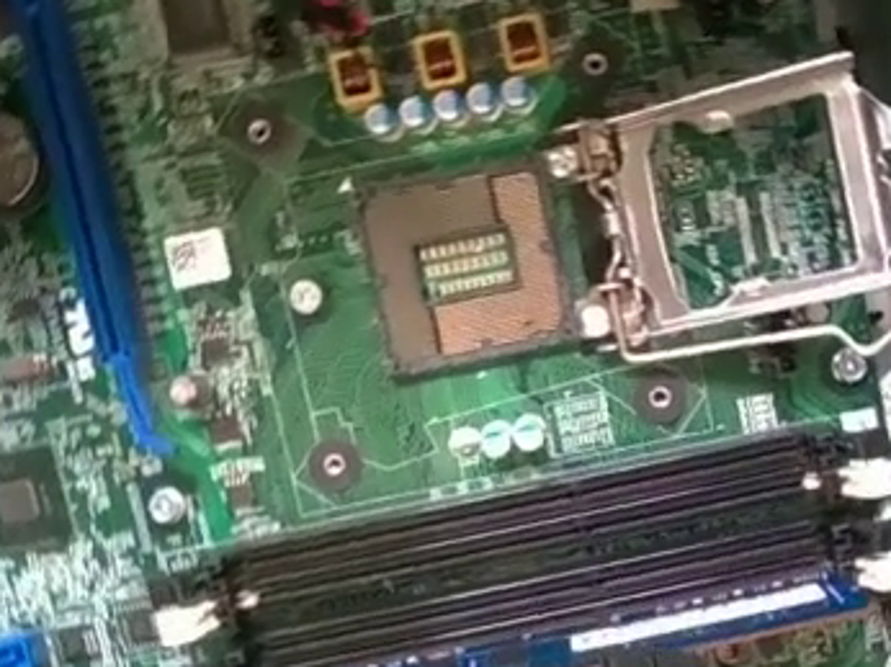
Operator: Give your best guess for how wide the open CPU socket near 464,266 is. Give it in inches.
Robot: ~1.6 inches
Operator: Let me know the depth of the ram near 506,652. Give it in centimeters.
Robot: ~21.9 centimeters
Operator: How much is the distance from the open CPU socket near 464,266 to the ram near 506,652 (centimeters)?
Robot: ~8.5 centimeters
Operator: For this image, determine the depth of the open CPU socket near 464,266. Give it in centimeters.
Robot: ~22.7 centimeters
